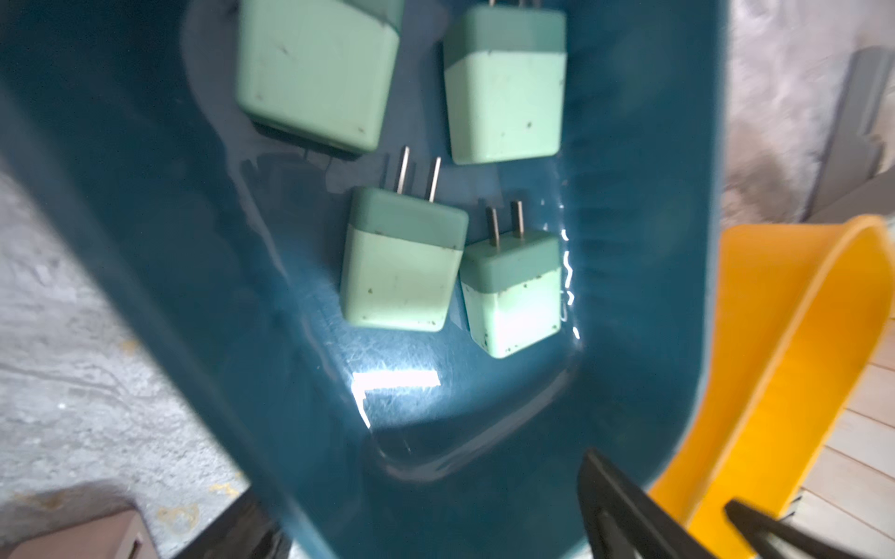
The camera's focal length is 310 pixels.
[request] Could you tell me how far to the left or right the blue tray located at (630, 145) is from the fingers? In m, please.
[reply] right by 0.08
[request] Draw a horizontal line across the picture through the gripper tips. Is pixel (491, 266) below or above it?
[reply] above
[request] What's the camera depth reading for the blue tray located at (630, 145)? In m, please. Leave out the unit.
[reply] 0.13
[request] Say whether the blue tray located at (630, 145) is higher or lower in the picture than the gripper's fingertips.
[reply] higher
